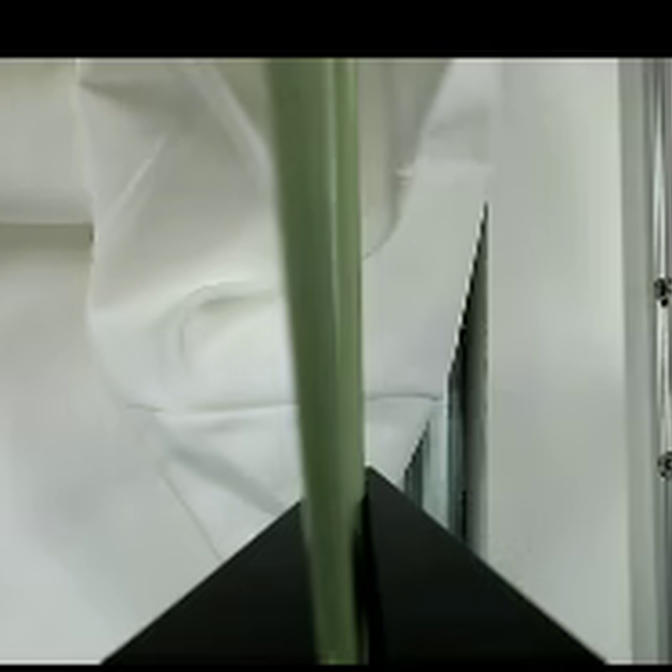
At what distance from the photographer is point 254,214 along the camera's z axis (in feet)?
0.942

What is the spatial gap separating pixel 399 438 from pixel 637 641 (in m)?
0.128

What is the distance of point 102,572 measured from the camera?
27.5cm

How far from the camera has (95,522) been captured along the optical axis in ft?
0.907

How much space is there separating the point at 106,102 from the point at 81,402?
0.096 metres

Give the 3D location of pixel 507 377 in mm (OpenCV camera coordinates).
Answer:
(64, 16, 323)

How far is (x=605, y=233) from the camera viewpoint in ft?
1.122

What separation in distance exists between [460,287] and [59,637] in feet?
0.579

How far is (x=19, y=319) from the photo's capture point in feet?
0.914

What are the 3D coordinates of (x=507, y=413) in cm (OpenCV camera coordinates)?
(6.4, 2.9, 32.1)

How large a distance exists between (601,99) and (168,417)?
21.3 centimetres

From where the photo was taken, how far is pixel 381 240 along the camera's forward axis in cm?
29.7

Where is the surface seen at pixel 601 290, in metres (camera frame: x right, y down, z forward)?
(0.103, -0.017, 0.338)

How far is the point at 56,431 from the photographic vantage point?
27.7 centimetres

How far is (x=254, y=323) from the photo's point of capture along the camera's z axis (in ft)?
0.920

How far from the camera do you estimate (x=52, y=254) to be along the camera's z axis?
284 mm

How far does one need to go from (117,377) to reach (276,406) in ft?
0.172

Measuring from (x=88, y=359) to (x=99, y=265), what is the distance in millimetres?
31
